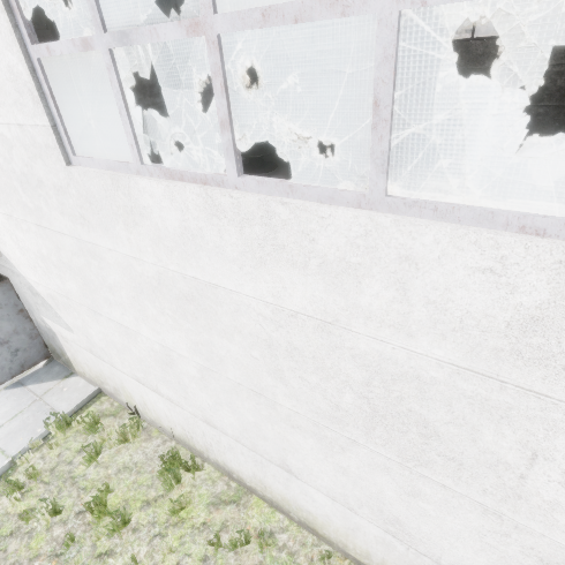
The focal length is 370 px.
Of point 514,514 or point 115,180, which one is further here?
point 115,180

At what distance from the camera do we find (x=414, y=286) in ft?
7.60

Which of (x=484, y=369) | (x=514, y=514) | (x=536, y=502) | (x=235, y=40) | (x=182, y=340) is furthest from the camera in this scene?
(x=235, y=40)

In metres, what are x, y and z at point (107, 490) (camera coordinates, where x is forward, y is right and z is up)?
(5.79, -2.75, -3.25)

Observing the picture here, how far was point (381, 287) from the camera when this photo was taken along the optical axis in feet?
8.05

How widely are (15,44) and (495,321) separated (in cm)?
447

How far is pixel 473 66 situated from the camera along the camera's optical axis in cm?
1456

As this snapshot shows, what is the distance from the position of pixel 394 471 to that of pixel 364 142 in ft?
57.7

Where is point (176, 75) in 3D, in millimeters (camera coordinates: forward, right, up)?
(15268, -4535, 8881)

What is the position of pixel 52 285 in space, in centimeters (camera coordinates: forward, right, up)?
(594, -381, -4)

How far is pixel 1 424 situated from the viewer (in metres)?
7.06

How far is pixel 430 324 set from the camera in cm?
240

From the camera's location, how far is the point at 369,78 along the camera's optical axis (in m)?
16.7

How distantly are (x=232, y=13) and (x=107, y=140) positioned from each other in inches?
533

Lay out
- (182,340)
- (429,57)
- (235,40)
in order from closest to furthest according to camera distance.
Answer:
1. (182,340)
2. (429,57)
3. (235,40)

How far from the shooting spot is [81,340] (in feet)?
21.7

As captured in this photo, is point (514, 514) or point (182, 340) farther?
point (182, 340)

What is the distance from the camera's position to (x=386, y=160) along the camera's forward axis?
205 centimetres

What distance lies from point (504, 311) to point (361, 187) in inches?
478

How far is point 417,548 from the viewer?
391 cm

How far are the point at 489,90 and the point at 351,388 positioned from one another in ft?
53.3

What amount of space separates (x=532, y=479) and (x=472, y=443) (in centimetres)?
40

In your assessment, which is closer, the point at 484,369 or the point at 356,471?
the point at 484,369
